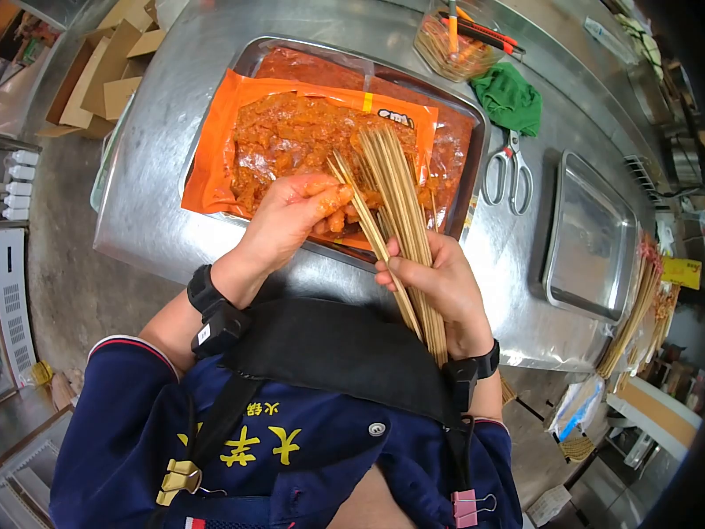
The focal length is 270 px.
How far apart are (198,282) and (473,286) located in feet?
0.86

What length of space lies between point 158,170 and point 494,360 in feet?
1.75

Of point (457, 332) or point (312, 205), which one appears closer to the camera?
point (312, 205)

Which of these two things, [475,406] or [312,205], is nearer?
[312,205]

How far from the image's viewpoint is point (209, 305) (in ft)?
0.77

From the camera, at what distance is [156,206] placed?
13.07 inches

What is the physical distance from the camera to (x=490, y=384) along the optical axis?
284 mm

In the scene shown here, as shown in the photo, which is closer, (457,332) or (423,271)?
(423,271)

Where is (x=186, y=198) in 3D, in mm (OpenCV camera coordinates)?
(-200, -81, 279)

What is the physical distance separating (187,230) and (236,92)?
217mm

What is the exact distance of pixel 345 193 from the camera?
0.24 meters

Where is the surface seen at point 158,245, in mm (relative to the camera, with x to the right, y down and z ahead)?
(-293, -29, 337)

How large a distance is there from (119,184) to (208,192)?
21.3 cm

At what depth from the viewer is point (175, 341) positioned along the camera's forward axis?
228 mm

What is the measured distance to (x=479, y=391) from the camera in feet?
0.90

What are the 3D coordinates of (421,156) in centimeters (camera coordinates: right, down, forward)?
(9.5, -14.2, 33.3)

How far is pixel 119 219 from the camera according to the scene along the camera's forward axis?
0.33 meters

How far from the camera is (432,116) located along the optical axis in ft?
1.06

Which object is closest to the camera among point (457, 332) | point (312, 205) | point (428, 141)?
point (312, 205)

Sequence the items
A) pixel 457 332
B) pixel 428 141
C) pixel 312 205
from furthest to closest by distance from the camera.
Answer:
pixel 428 141 > pixel 457 332 > pixel 312 205

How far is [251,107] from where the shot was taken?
29.2 cm

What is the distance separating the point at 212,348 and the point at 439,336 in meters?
0.23

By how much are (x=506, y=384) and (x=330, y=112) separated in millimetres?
834
